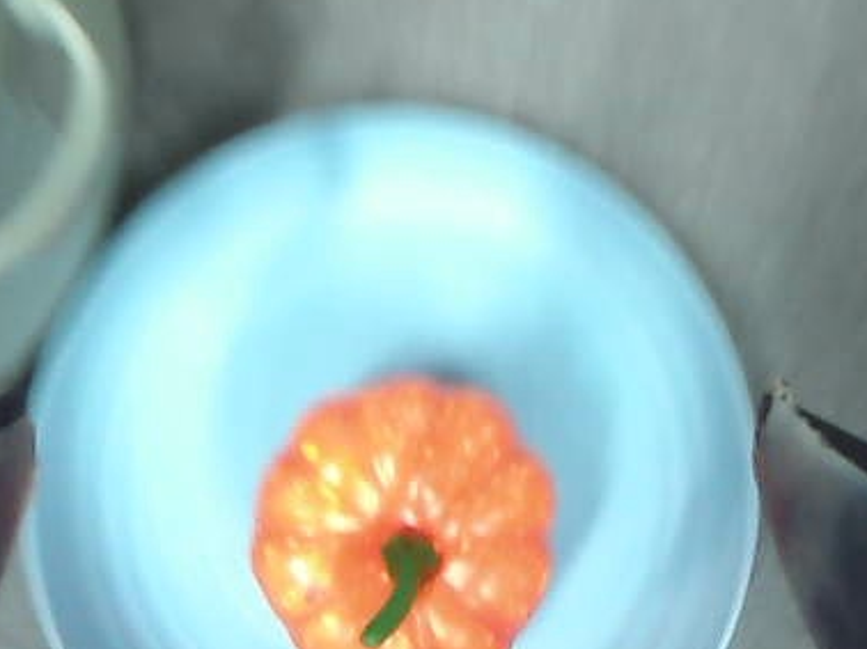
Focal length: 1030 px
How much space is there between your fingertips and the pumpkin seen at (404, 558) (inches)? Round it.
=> The fingertips are 5 inches from the pumpkin seen at (404, 558).
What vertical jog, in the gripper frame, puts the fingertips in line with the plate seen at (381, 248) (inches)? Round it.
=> The TCP, moving up or down in the gripper's frame to center on the plate seen at (381, 248), needs to go 2 inches down.
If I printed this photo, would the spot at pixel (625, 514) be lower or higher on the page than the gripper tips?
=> In the photo, the spot at pixel (625, 514) appears lower than the gripper tips.
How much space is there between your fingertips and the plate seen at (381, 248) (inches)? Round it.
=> The fingertips are 7 inches from the plate seen at (381, 248).
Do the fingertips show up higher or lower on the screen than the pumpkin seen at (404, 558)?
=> The fingertips are higher in the picture.
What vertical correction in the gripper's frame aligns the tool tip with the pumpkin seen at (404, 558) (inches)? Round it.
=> For the arm to point straight at the pumpkin seen at (404, 558), its up/down shift in gripper coordinates is 3 inches down.
